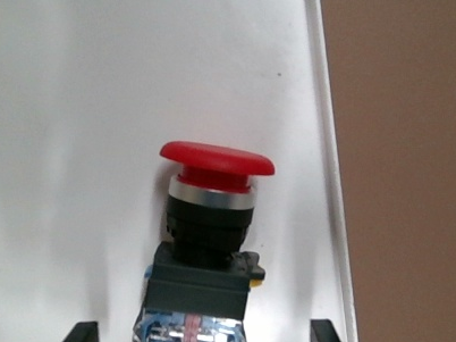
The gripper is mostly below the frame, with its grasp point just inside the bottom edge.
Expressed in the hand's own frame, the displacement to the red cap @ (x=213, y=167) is 5 millimeters right, 64 millimeters up and 13 millimeters back.
